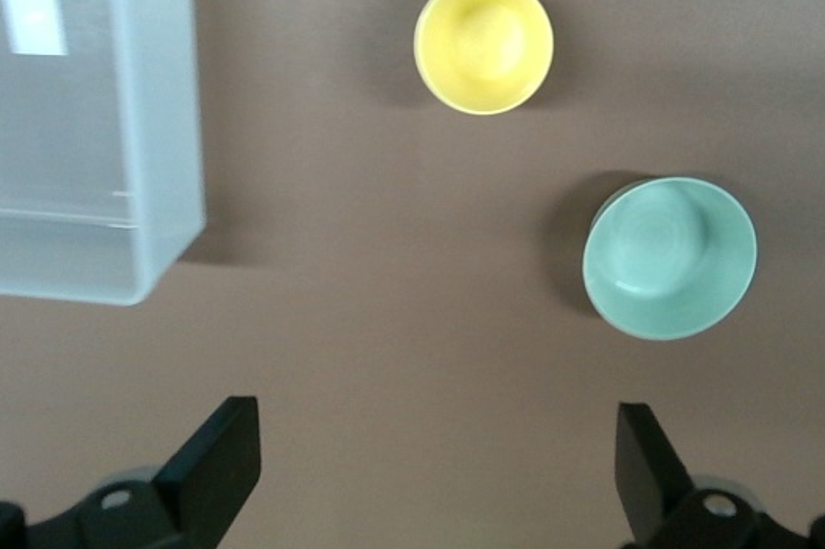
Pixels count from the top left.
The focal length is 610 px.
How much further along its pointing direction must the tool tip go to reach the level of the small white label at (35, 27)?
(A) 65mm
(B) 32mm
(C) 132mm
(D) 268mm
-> (D)
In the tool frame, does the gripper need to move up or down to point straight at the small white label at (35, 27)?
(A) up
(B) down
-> (A)
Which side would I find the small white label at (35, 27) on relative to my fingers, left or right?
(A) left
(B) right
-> (A)
